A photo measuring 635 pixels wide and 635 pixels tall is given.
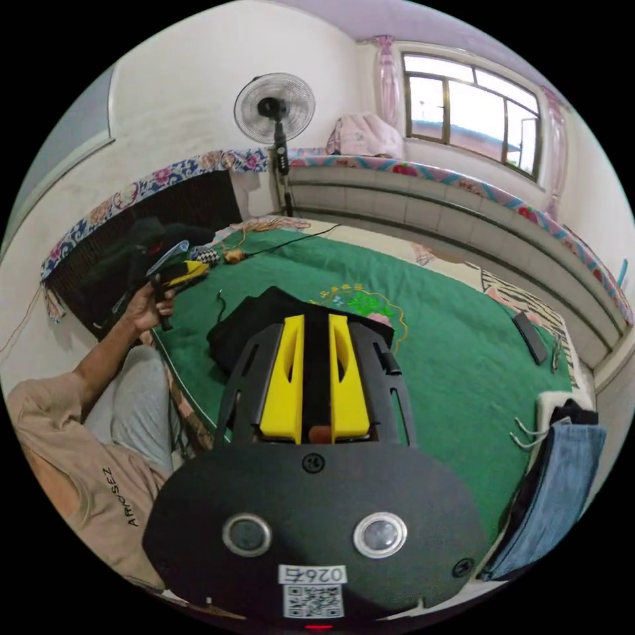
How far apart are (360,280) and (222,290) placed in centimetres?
51.9

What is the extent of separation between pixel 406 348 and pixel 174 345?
2.264 feet

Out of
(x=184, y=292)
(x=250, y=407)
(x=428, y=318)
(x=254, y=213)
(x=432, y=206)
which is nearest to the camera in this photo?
(x=250, y=407)

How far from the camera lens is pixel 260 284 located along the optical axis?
2.181 feet

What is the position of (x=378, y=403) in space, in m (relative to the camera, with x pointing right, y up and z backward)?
(0.024, -0.032, -0.067)

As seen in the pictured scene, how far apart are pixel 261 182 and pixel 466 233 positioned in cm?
169.6

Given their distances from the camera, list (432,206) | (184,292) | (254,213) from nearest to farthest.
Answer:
(184,292) < (432,206) < (254,213)

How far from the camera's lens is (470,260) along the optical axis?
39.08 inches

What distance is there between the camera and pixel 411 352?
421 millimetres

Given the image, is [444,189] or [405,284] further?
[444,189]

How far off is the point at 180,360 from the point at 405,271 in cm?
81.2

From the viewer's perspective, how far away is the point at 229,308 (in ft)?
1.922

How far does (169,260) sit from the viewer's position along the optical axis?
575 millimetres

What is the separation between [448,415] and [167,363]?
0.767m

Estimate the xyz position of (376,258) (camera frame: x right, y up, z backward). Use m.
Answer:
(0.237, 0.254, -0.692)

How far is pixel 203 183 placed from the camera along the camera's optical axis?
36.68 inches

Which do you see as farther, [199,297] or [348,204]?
[348,204]

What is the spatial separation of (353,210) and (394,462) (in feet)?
5.279

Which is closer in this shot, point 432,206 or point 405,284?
point 405,284

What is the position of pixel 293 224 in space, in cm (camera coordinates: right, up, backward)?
(-14.6, 59.3, -103.3)

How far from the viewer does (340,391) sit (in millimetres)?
73

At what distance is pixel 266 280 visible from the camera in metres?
0.678

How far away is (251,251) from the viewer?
85.3 centimetres
